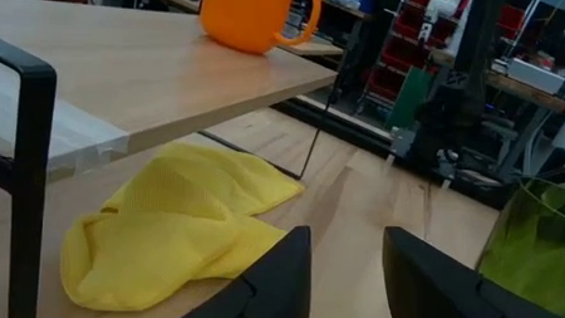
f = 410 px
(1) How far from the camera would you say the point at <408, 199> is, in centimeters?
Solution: It's about 60.1 cm away.
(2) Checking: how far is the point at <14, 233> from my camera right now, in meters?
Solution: About 0.144 m from the camera.
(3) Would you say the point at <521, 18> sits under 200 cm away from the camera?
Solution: no
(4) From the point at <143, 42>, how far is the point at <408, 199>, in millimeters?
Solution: Straight line: 432 mm.
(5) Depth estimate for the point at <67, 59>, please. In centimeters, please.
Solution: The depth is 24.1 cm.
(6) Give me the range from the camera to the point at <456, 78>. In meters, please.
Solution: 0.658 m, roughly.
